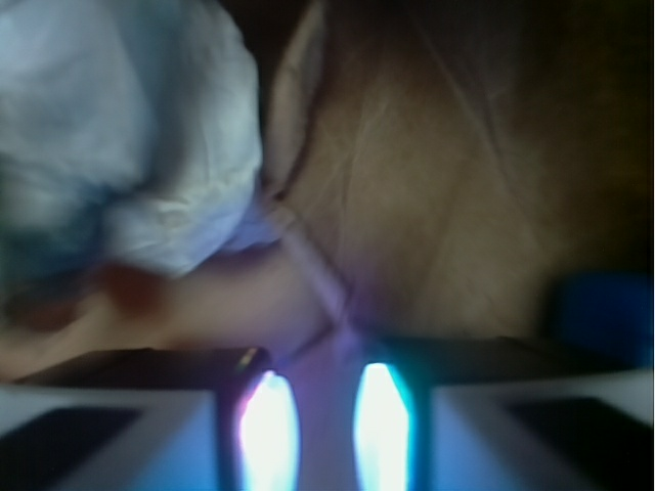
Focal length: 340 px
What is the distance between the camera and the surface at (374, 278) in centimetres? Return JSON. -> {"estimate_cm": 7.6}
Guess how far the surface at (451, 43) is from the lens. [centimetres] Return JSON. -> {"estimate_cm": 6.9}
Please estimate how far the surface at (405, 60) lies from the surface at (374, 278). [centimetres] Return JSON. -> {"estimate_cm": 4.8}
Let me know whether the surface at (186, 298) is farther from the camera than 5.9 cm. Return JSON. -> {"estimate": true}
How far apart, point to point, are the surface at (451, 43) and the surface at (237, 267) in centimetres? Return JSON. -> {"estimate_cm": 6.7}
What's the range from the camera to the surface at (405, 60) in centimetres? Return JSON. -> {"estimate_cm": 7.1}
